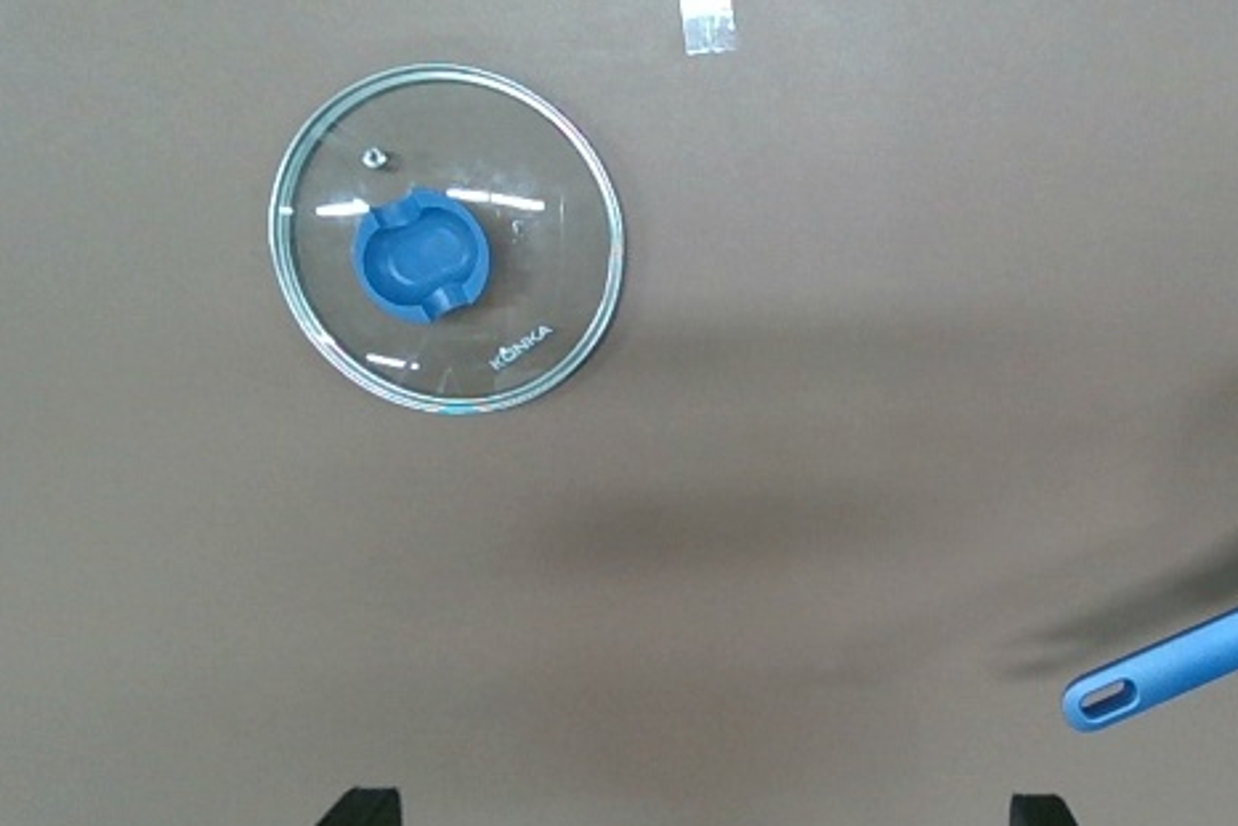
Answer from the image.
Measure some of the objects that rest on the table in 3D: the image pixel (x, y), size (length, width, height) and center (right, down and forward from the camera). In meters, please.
1. glass pot lid: [444, 237]; [0.166, 0.165, 0.056]; [-0.085, -0.075, 0.504] m

